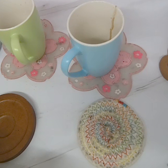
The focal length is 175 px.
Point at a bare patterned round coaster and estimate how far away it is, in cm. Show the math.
Pixel: (110, 132)
Endpoints: (87, 158), (134, 111)
Span in pixels = √((134 − 87)² + (158 − 111)²) = 66 px
Real span ≈ 10.1 cm
Depth = focal length × real span / span in pixels = 175 × 10.1 / 66 = 26.8 cm
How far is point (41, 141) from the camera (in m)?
0.289
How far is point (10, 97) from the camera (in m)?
0.321
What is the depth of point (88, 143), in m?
0.272
